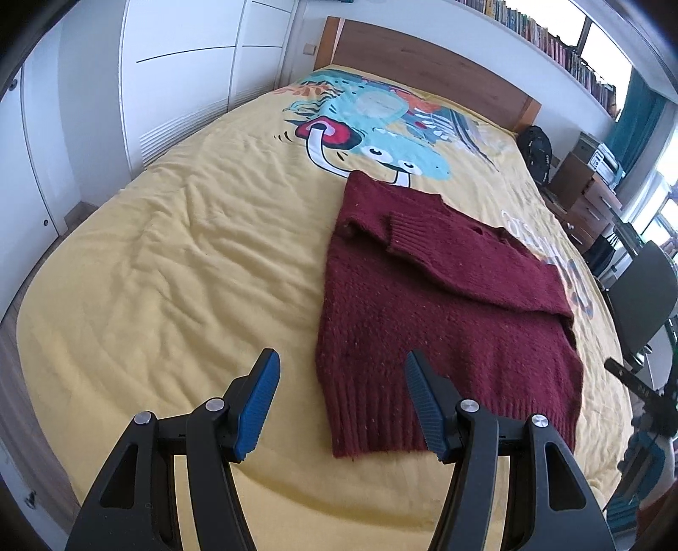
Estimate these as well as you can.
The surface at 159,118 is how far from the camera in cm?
65.7 centimeters, roughly.

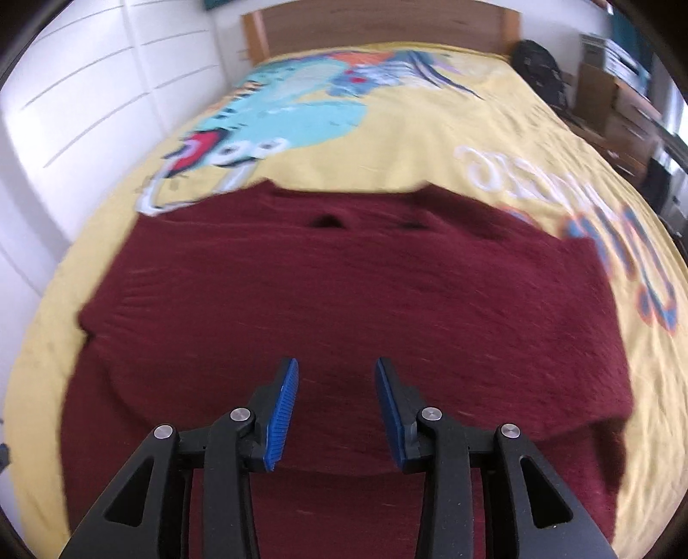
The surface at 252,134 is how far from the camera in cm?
41.7 centimeters, roughly.

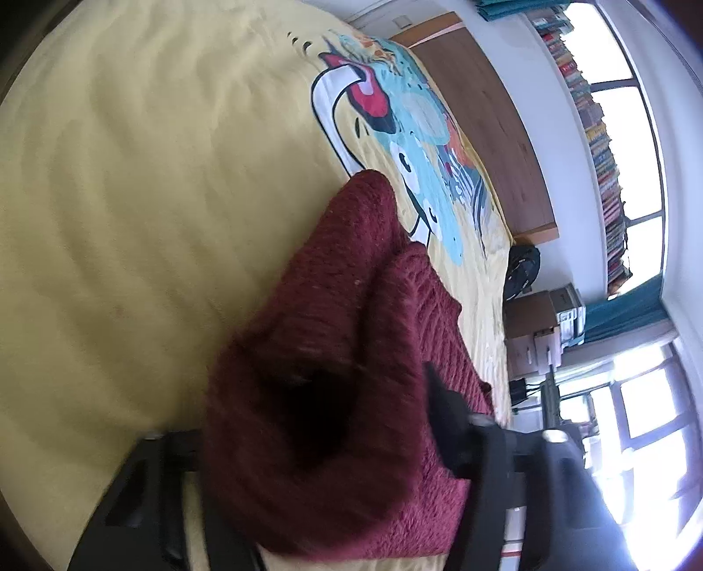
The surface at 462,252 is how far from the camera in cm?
56.3 centimeters, roughly.

